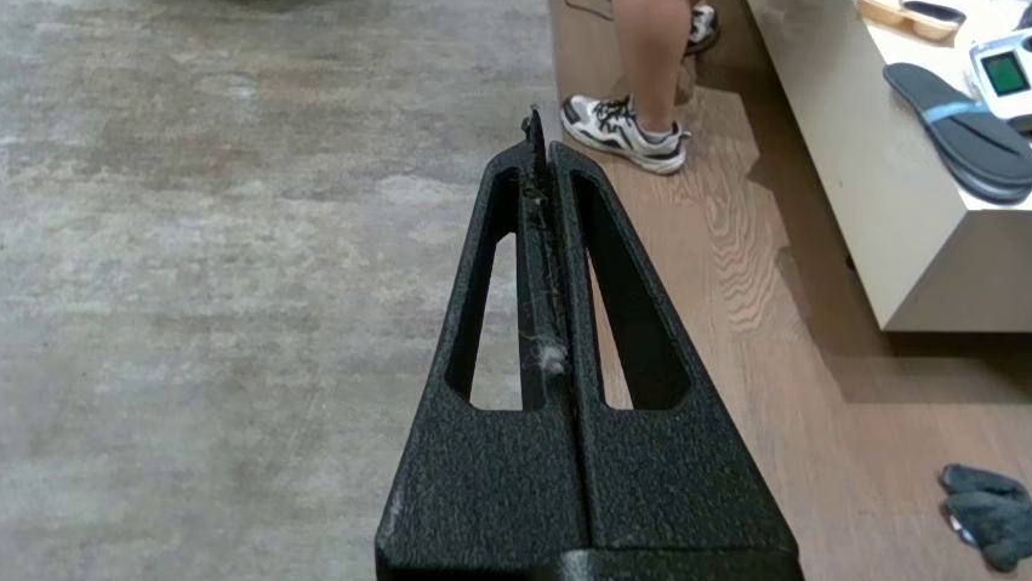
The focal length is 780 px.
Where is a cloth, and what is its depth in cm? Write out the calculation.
Pixel: (993, 517)
Opposite edges: (960, 539), (1018, 481)
Size in pixels = sqrt((1018 - 960)^2 + (539 - 481)^2) = 82 px
True size: about 11.8 cm
Depth = focal length * true size / size in pixels = 780 * 11.8 / 82 = 112.2 cm
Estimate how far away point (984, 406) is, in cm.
127.8
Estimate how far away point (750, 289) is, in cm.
142.8
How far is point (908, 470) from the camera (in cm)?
120.2
